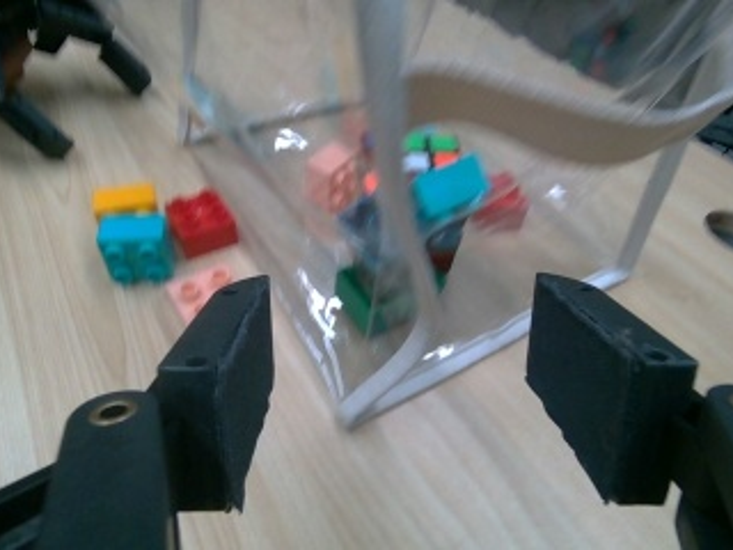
The bag located at (381, 390) lies at roughly twenty-one centimetres from the camera.
In camera coordinates, point (227, 191) has a depth of thirty-two centimetres.
From the lens, point (722, 211) is about thirty-seven centimetres away.
The front-to-back separation from point (8, 468) back to point (262, 76) is twenty-four centimetres.
The nearer to the camera, of point (198, 386) and point (479, 202), is point (198, 386).
